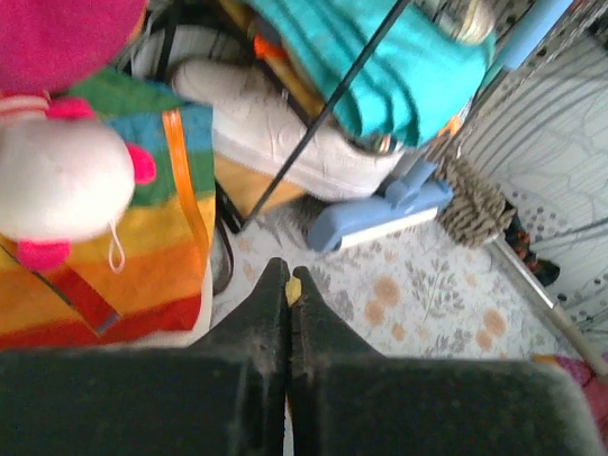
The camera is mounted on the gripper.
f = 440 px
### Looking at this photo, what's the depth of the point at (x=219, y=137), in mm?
It's 528 millimeters away.

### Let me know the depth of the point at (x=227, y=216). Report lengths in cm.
I'd estimate 54.0 centimeters.

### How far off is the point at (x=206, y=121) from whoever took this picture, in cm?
50.4 centimeters.

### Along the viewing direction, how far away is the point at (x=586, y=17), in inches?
It's roughly 19.2 inches from the lens.

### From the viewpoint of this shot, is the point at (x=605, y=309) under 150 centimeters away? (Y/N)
Y

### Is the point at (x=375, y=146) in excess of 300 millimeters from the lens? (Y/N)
Y

